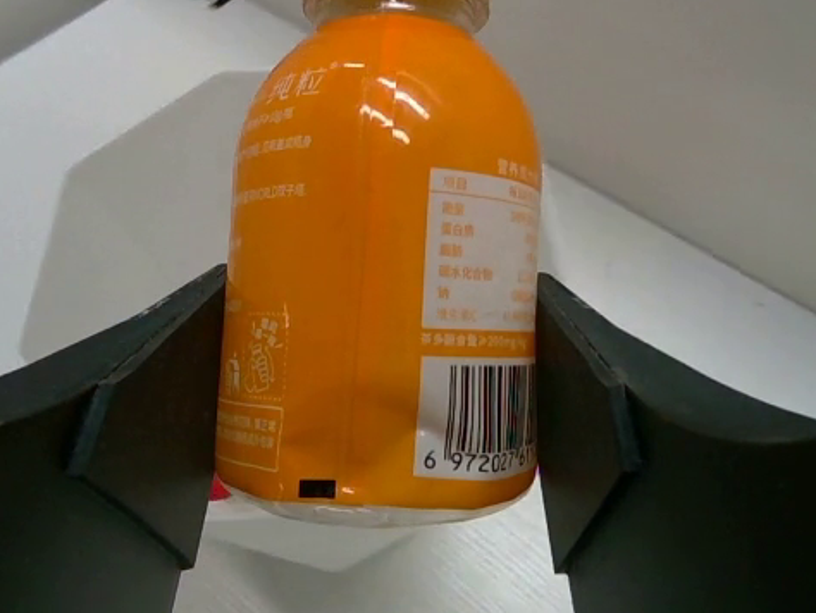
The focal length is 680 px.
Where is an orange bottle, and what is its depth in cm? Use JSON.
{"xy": [377, 407], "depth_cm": 10.7}
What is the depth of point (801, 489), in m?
0.048
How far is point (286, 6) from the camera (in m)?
0.752
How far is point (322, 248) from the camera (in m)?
0.113
